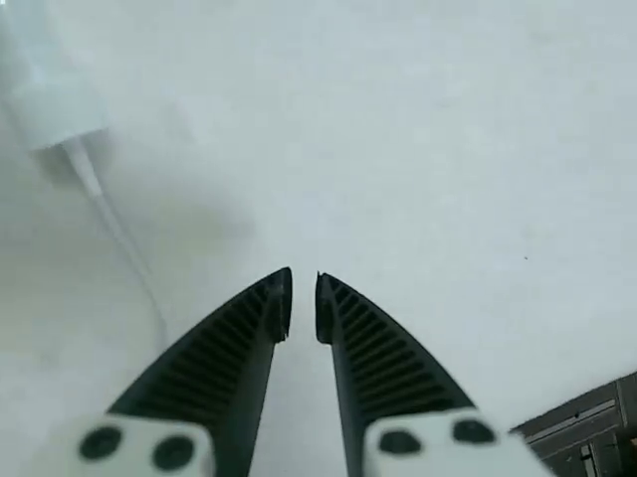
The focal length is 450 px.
Seen from the camera, which is farther off, point column 408, row 461 or point column 264, row 270?
Point column 264, row 270.

What's the depth of point column 447, row 278 in this frame (centimeters)?
Approximately 18.1 cm.

what's the real distance point column 264, row 270 to point column 447, row 278
(in centimeters)
Approximately 7.3 cm.

How far do you reckon point column 230, row 401 is from point column 232, row 341 (centimeters)?
Approximately 1.8 cm.

Please report the distance between the lens and point column 232, row 341. (in centimeters)
Approximately 10.3 cm.

